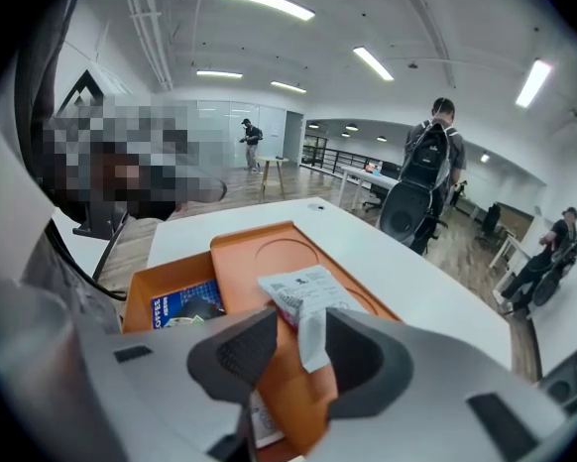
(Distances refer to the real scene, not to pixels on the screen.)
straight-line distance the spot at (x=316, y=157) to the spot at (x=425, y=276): 576.3 centimetres
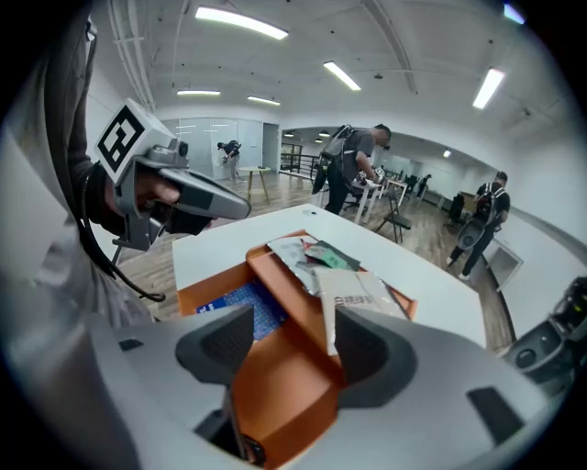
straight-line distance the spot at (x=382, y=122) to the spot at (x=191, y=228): 479.8 centimetres
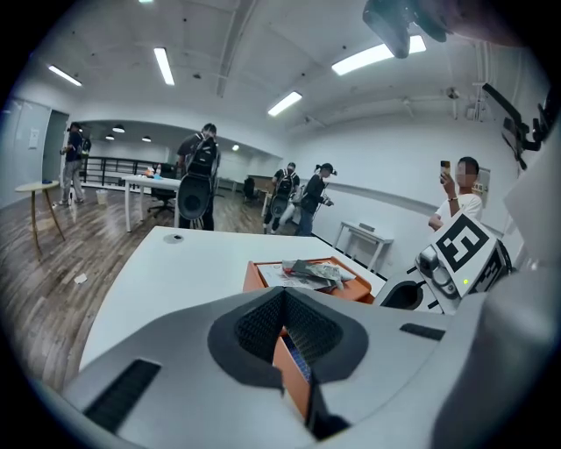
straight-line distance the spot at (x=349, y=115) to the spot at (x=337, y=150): 86.8 centimetres
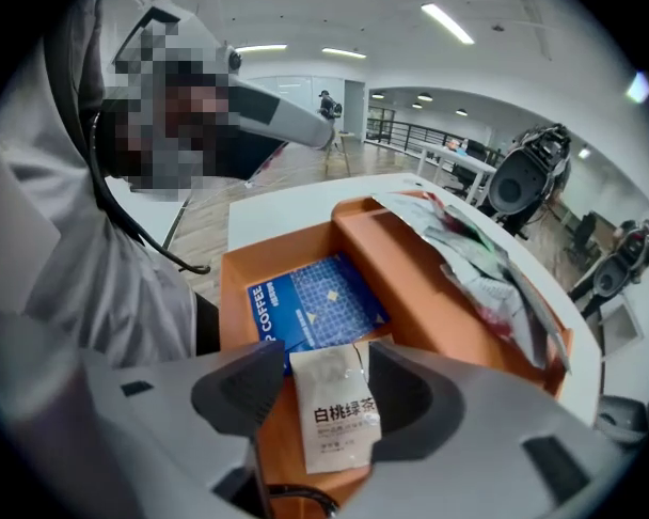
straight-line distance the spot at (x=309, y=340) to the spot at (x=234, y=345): 6.2 centimetres
